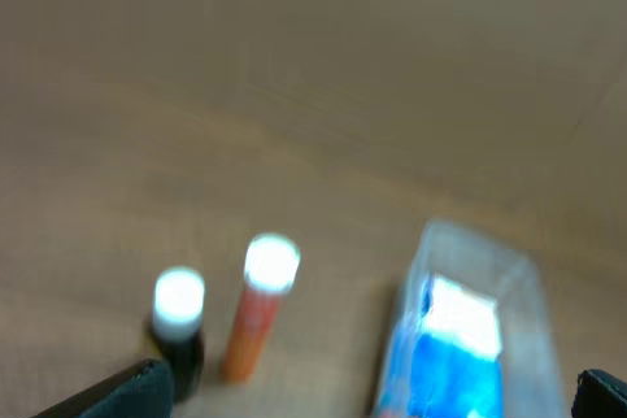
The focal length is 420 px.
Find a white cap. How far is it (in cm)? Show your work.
Position in the image: (181, 287)
Endpoints: (155, 301), (201, 306)
Span in the image = sqrt((201 - 155)^2 + (306 - 301)^2) = 46 px
Physical span: about 2.7 cm
Depth = focal length * physical span / span in the image = 420 * 2.7 / 46 = 24.7 cm
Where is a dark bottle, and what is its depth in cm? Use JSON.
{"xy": [175, 332], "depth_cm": 26.1}
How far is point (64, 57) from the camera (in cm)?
59.8
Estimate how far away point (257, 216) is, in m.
0.521
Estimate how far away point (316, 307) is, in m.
0.450
